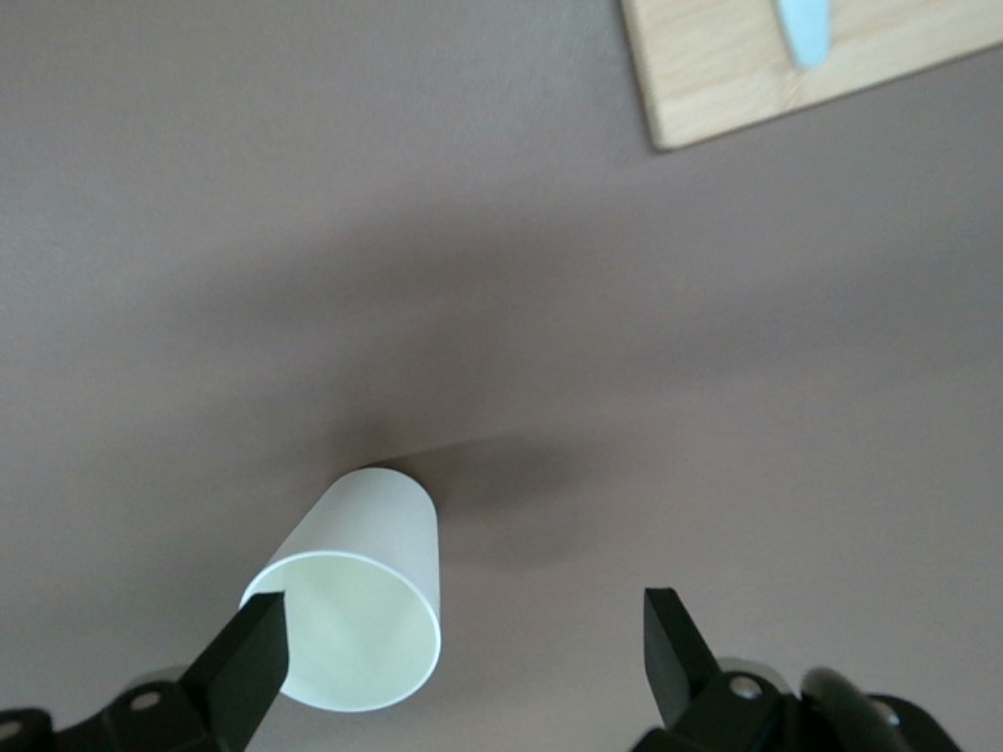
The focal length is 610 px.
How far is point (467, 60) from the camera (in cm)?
23.1
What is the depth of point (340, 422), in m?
0.28
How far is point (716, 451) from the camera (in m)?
0.29
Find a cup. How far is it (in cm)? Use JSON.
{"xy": [370, 661], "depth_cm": 24.4}
